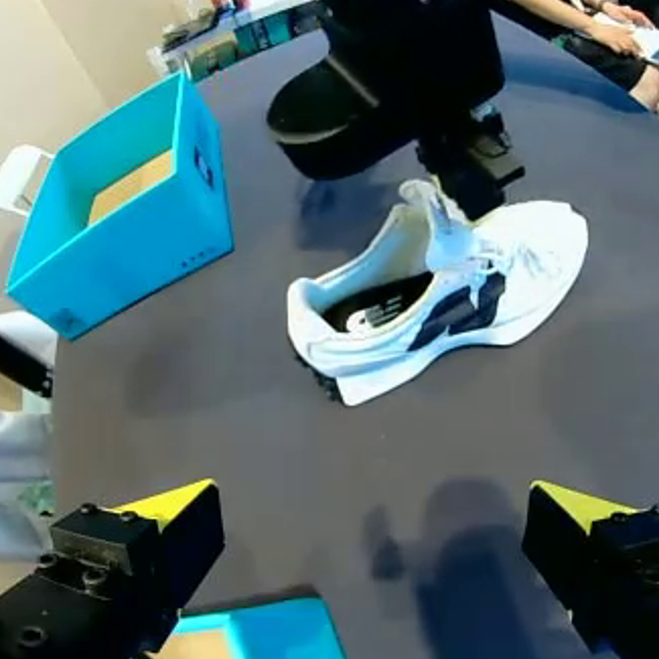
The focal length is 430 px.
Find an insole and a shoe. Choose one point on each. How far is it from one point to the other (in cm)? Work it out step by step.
Insole: at (378, 305), depth ~ 37.6 cm
Shoe: at (443, 284), depth ~ 31.0 cm
Offset in the image plane ~ 4.9 cm
Depth offset = 37.6 - 31.0 = 6.6 cm
Straight-line distance = sqrt(offset in the image plane**2 + depth offset**2) = sqrt(4.9**2 + 6.6**2) = 8.2 cm
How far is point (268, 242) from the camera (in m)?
0.512
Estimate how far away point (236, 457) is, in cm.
38.1
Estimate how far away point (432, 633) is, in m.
0.271
